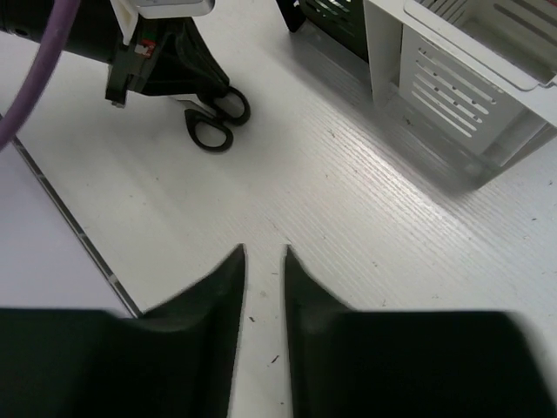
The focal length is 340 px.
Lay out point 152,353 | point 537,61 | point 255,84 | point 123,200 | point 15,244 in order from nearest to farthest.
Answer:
point 152,353 → point 537,61 → point 255,84 → point 123,200 → point 15,244

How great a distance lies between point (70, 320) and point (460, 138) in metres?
0.257

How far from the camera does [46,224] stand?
378 millimetres

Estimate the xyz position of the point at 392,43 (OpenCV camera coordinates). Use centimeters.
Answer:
(7.0, -10.6, 20.9)

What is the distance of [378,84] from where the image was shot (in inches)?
10.16

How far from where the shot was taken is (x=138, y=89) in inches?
10.82

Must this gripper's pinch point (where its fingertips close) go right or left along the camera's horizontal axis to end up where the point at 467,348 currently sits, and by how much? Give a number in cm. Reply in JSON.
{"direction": "right", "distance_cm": 2.4}

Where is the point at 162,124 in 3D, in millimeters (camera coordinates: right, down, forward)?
(-119, -91, 347)

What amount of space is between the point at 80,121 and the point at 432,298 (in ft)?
1.309

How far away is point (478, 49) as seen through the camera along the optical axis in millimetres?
145

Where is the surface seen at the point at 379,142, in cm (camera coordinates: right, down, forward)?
(8.3, -5.9, 28.2)

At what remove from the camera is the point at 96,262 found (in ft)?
1.160

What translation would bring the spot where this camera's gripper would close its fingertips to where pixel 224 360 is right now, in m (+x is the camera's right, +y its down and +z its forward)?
(-0.006, 0.018, -0.070)

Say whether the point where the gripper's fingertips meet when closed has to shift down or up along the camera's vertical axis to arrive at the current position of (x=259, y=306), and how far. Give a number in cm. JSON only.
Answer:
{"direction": "down", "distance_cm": 6.4}

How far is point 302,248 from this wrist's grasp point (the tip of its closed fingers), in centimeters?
14.5

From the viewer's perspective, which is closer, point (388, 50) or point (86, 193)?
point (388, 50)

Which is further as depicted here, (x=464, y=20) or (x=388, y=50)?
(x=464, y=20)

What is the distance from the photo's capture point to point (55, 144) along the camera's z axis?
388mm

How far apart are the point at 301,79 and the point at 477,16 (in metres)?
0.140

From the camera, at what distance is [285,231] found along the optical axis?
297mm

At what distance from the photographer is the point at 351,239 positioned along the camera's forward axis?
0.920ft

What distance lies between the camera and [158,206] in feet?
1.110

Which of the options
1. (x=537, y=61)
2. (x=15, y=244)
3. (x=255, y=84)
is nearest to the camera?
(x=537, y=61)

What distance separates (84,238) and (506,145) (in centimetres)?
38.3

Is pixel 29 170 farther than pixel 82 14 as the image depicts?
Yes

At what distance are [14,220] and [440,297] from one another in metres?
0.455

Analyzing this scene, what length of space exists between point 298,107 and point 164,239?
0.588 feet
